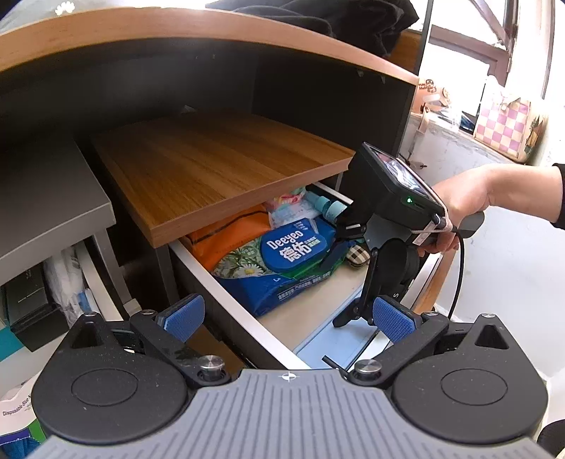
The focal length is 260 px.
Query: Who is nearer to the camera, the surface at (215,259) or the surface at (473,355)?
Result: surface at (473,355)
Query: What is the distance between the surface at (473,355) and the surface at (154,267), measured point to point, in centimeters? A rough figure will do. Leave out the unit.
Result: 30
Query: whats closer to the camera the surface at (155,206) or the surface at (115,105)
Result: surface at (155,206)
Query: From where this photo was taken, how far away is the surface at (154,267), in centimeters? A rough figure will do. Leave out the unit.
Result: 28
